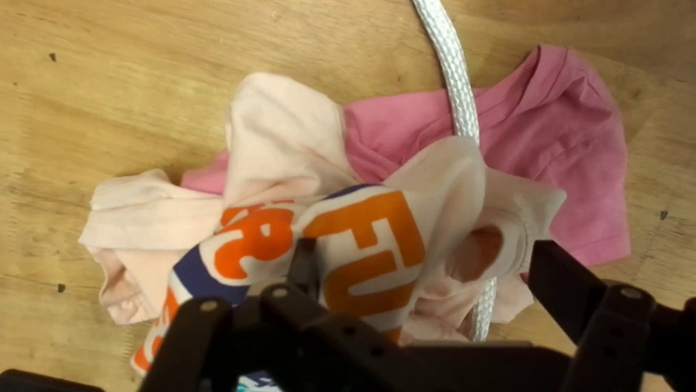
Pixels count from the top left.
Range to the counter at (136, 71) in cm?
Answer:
It's about 23.3cm away.
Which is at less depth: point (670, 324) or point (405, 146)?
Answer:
That's point (670, 324).
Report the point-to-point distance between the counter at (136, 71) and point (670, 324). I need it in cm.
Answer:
Looks like 26.9cm.
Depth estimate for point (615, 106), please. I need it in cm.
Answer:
24.1cm, roughly.
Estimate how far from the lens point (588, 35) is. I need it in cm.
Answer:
Estimated at 23.2cm.
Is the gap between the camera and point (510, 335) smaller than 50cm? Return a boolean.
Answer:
true
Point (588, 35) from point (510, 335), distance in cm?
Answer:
approx 19.7cm
